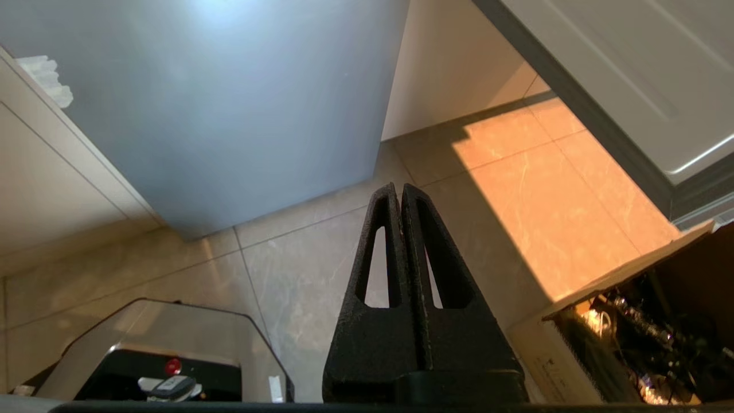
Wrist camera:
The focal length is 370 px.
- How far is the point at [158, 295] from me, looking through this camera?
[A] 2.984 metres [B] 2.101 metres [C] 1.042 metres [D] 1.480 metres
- [C]
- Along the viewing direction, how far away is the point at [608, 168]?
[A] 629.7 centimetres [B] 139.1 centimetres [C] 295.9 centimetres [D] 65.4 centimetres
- [B]
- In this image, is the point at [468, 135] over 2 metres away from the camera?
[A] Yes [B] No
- [B]
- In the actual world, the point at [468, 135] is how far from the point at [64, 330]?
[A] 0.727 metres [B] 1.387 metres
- [B]
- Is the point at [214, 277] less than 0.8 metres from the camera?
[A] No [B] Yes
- [A]
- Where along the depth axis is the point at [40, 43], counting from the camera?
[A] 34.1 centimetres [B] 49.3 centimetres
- [B]
